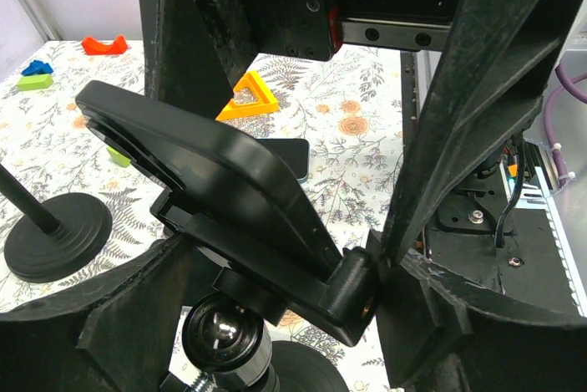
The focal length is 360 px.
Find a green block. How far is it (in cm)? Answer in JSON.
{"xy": [39, 82], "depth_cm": 61.3}
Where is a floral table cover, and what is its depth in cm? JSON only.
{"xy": [339, 95], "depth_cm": 52.7}
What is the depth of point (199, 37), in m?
0.13
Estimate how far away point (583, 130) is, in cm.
43.3
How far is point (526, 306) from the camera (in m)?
0.07
